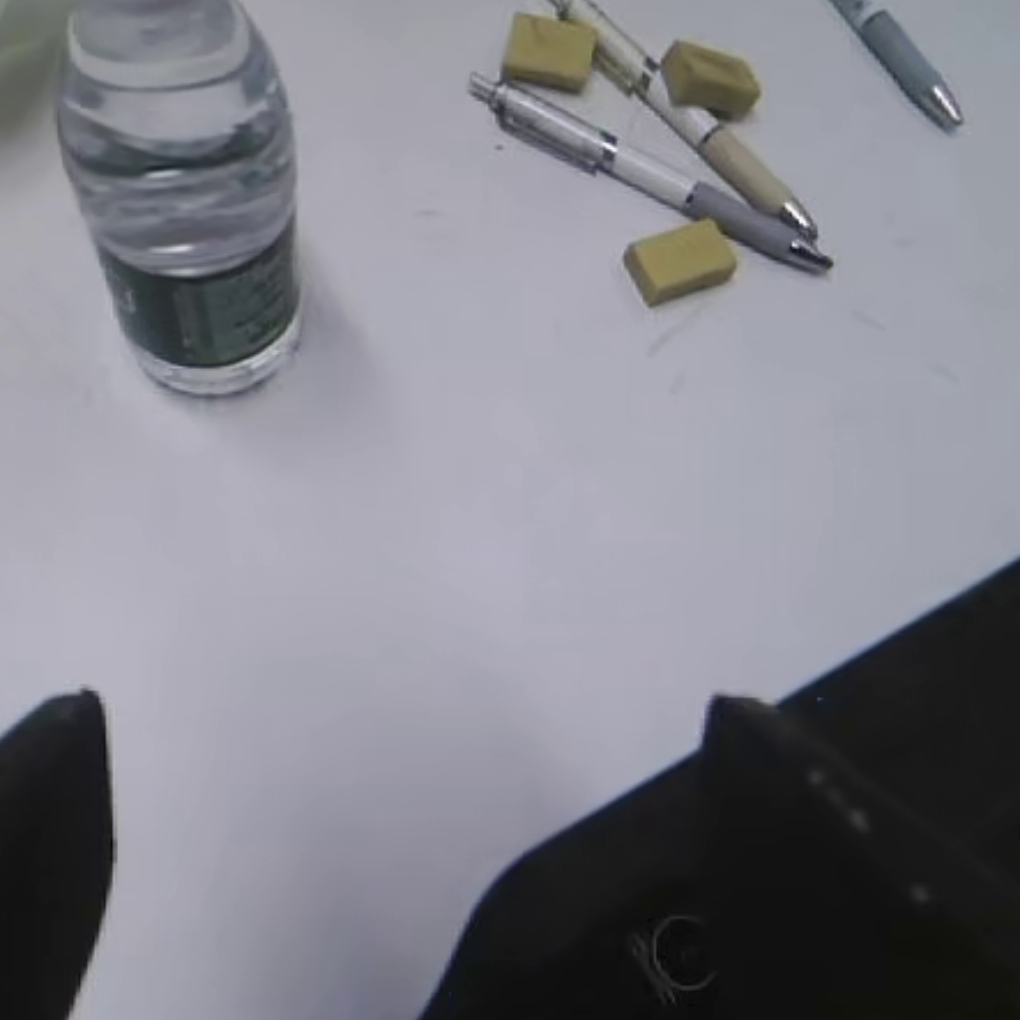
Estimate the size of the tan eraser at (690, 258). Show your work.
Physical size ≈ 3.5 cm
Edge pixels: (634, 278), (727, 246)
Size in pixels = √((727 − 634)² + (278 − 246)²) = 98 px
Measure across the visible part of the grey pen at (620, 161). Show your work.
Physical size ≈ 14.5 cm
Edge pixels: (470, 87), (829, 266)
Size in pixels = √((829 − 470)² + (266 − 87)²) = 401 px
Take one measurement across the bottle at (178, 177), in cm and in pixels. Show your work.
Physical size ≈ 5.5 cm
Edge pixels: (69, 181), (292, 173)
Size in pixels = √((292 − 69)² + (181 − 173)²) = 223 px
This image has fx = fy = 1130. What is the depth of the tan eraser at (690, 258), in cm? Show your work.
Depth = focal length × physical size ÷ size in pixels = 1130 × 3.5 ÷ 98 = 40.4 cm
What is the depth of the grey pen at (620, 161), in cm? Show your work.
Depth = focal length × physical size ÷ size in pixels = 1130 × 14.5 ÷ 401 = 40.9 cm
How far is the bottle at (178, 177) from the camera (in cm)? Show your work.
Depth = focal length × physical size ÷ size in pixels = 1130 × 5.5 ÷ 223 = 27.9 cm
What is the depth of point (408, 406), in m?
0.38
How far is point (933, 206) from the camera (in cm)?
41.7
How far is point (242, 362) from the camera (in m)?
0.35
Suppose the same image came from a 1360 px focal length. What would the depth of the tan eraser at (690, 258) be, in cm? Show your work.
Depth = focal length × physical size ÷ size in pixels = 1360 × 3.5 ÷ 98 = 48.6 cm
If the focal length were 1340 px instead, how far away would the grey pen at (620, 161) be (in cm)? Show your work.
Depth = focal length × physical size ÷ size in pixels = 1340 × 14.5 ÷ 401 = 48.5 cm
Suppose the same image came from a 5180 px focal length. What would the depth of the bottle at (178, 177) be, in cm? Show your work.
Depth = focal length × physical size ÷ size in pixels = 5180 × 5.5 ÷ 223 = 127.8 cm
